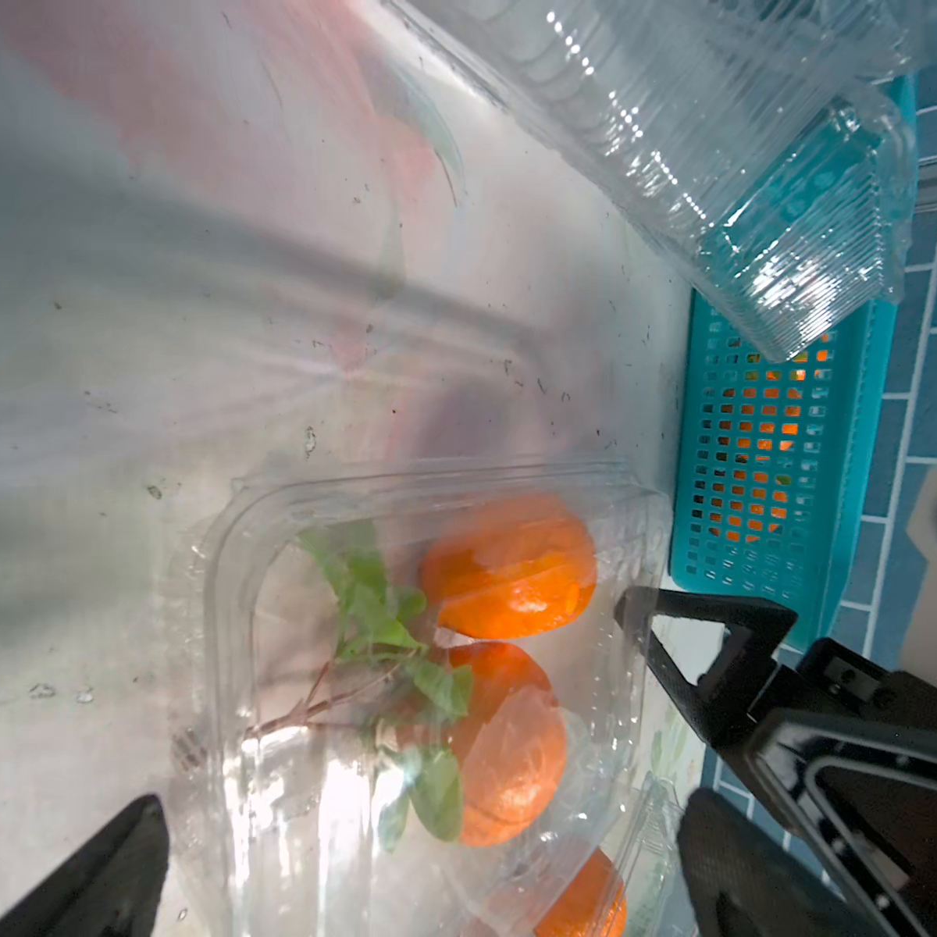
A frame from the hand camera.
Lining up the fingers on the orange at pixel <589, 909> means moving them 0.086 m to the right and 0.215 m down.
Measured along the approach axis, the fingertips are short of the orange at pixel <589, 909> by 0.091 m.
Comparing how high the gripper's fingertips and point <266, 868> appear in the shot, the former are higher.
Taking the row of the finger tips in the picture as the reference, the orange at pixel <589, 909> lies below it.
